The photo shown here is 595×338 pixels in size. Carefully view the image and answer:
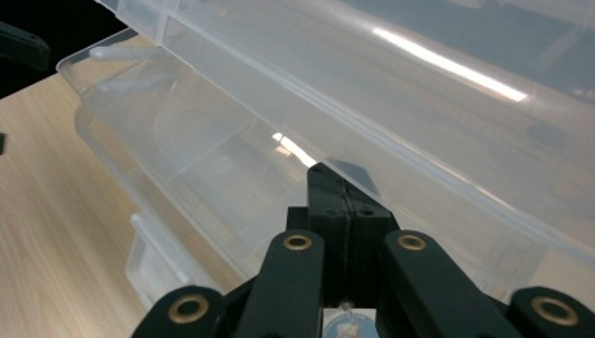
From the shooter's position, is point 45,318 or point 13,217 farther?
point 13,217

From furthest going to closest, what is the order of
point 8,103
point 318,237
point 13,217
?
point 8,103 → point 13,217 → point 318,237

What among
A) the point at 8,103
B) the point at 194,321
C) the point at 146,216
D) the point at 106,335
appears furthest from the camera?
the point at 8,103

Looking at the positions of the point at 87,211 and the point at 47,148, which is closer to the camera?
the point at 87,211

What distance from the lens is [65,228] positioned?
324 mm

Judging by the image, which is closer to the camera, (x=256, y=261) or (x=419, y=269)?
(x=419, y=269)

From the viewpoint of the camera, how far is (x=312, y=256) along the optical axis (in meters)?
0.07

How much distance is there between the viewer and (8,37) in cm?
23.4

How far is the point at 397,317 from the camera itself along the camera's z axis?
0.239 ft

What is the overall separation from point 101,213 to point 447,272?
1.138 ft

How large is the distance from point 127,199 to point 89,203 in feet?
0.13

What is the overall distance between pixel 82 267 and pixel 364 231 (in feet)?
1.01

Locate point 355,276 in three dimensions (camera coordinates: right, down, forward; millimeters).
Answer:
(15, 27, 84)

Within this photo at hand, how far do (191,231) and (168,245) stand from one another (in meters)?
0.12

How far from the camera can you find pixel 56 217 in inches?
13.08

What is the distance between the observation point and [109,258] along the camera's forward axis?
30.3 centimetres

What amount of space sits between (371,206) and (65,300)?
0.997 ft

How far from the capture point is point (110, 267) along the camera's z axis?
11.72 inches

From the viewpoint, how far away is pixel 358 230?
0.08 meters

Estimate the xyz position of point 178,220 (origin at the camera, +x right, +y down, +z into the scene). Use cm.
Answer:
(-11.1, 4.9, 31.7)

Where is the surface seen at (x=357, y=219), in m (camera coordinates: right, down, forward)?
(0.015, 0.012, 0.083)

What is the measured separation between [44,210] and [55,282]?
86 mm

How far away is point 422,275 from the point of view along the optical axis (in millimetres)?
63
